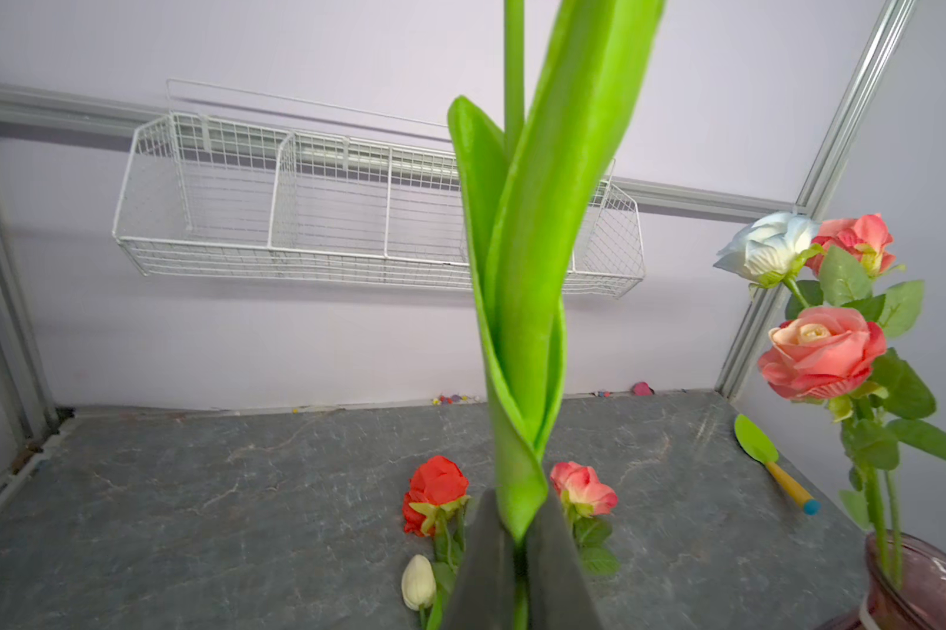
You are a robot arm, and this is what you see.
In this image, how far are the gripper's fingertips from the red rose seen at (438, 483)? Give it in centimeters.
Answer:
43.6
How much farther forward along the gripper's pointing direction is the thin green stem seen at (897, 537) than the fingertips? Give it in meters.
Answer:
0.130
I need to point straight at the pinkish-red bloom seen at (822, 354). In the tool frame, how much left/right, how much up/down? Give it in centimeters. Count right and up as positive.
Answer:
21.8, -7.6
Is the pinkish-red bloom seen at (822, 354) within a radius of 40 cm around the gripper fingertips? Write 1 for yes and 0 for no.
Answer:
1
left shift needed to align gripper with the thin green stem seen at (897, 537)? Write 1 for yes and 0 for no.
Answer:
0
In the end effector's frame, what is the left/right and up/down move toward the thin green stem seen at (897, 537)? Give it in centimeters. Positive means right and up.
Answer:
30.5, -21.8
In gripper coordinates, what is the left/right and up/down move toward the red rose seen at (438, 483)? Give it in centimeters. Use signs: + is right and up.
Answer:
-8.5, -33.5
